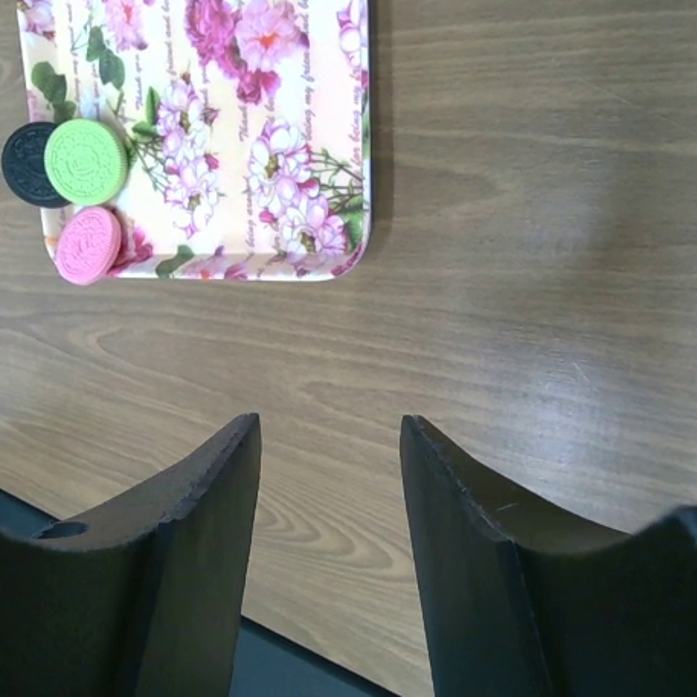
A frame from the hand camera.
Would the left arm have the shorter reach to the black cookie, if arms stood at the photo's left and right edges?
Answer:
yes
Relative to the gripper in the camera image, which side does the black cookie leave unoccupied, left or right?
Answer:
right
